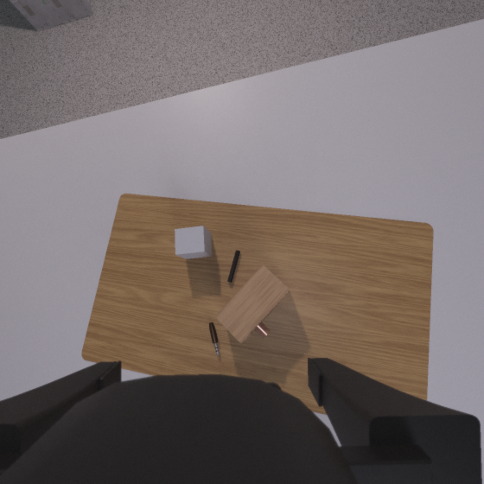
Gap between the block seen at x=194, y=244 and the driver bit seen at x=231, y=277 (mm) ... 28
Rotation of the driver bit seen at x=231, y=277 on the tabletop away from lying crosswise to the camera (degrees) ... 75
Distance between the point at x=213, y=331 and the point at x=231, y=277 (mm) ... 66
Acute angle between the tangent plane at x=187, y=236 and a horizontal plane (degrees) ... 0
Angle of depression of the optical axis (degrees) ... 75
